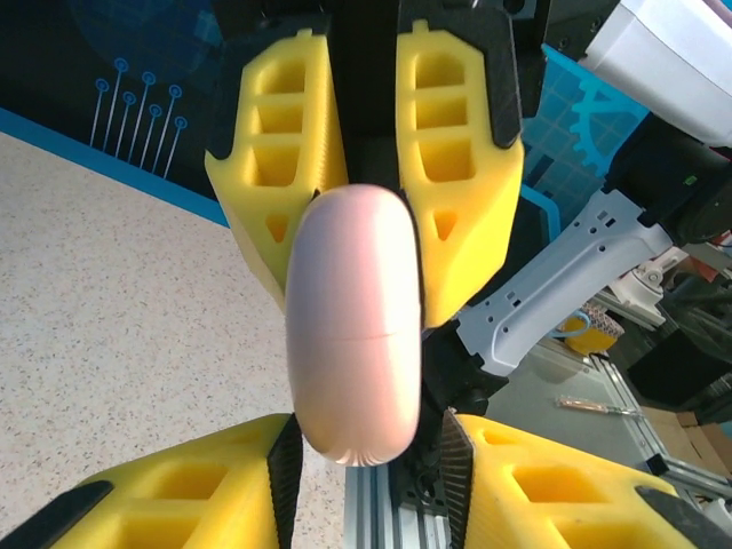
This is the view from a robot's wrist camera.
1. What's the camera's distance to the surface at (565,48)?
roughly 8.7 inches
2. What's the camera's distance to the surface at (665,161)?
roughly 13.8 inches
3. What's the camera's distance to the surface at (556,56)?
roughly 23.4 inches
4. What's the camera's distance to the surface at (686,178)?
roughly 13.3 inches
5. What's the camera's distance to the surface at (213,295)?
roughly 21.3 inches
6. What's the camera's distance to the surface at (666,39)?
roughly 9.5 inches
